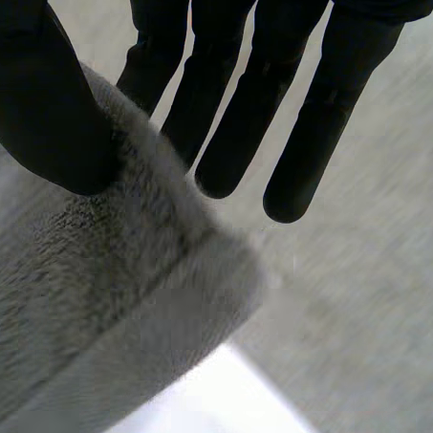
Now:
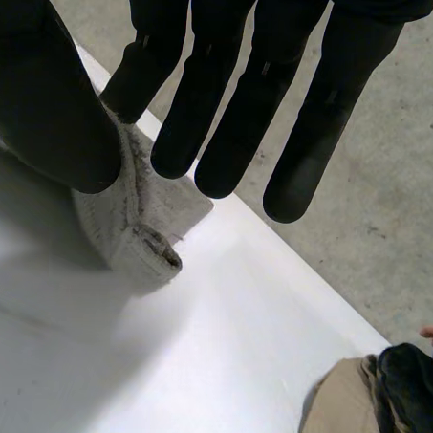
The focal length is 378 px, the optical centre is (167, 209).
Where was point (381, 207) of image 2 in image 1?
[311, 316]
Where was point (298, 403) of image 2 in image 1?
out of view
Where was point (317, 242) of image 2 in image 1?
[259, 344]
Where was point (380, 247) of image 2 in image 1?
[313, 352]
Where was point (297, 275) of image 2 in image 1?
[229, 383]
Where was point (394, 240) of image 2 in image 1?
[324, 346]
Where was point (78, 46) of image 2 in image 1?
hidden
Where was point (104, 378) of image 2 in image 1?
out of view
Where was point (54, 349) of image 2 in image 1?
out of view
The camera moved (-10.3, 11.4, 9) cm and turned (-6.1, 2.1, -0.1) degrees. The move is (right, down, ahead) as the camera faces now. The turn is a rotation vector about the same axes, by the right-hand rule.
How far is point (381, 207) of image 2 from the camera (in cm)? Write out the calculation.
Match in image 1: (311, 316)
Lens distortion: small
Without the rotation = (311, 316) rotated by (6.1, -2.1, 0.1) degrees = (292, 273)
Parallax in x = 292 − 381 = -89 px
Pixels from centre = 292 − 167 = 125 px
Depth = (focal length × move right − pixels from centre × move ahead) ÷ parallax = (378 × (-10.3) − 125 × 9) ÷ (-89) = (-3893.4 − 1125) ÷ (-89) = -5018.4 ÷ (-89) = 56.4 cm
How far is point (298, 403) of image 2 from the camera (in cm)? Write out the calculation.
Match in image 1: out of view, so can't triangulate
Depth ≈ 25.9 cm
